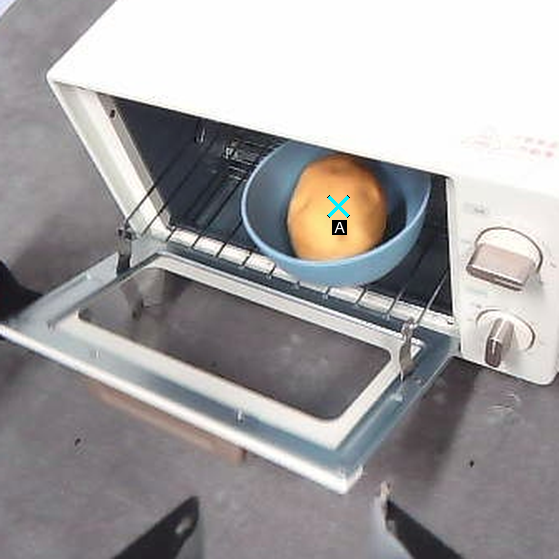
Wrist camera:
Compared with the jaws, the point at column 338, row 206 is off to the right.
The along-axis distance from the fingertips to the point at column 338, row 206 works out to 359 mm.
